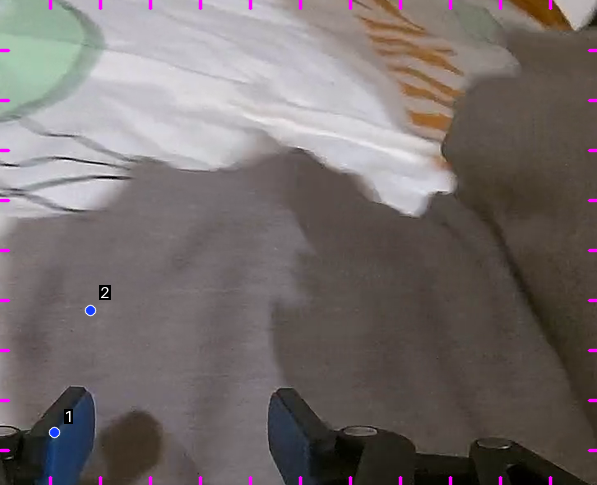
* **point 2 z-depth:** 21.1 cm.
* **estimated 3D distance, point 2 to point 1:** 11.6 cm.
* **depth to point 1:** 10.0 cm.
